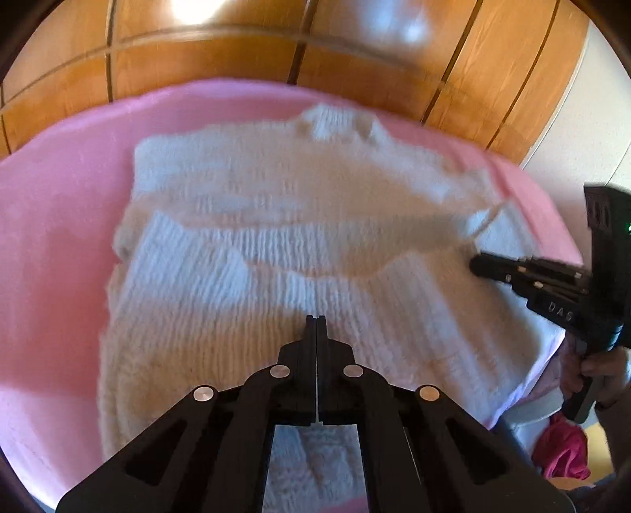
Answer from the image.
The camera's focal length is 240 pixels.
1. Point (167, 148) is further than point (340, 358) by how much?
11.2 centimetres
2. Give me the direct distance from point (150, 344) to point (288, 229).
11.9 centimetres
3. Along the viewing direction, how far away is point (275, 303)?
13.7 centimetres
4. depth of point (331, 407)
6.6 centimetres
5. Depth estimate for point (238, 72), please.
36.3 centimetres
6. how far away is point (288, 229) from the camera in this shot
17.3 centimetres
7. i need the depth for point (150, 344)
10.4 centimetres
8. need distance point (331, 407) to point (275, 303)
7.9 centimetres
